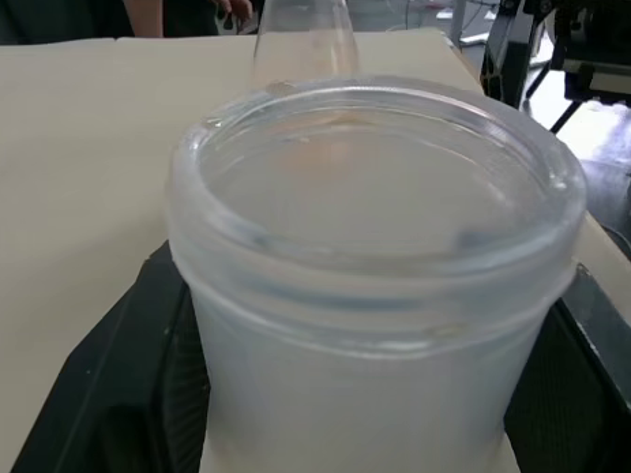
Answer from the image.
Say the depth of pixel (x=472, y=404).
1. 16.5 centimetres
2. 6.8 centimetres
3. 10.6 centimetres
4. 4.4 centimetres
2
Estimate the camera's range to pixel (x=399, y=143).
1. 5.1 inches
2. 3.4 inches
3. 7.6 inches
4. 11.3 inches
2
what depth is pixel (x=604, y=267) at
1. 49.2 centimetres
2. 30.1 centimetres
2
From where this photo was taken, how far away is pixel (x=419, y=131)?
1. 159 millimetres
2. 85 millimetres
2
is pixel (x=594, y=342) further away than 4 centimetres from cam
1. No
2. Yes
2
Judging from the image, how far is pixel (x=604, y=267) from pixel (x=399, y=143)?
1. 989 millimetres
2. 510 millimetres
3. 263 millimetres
3
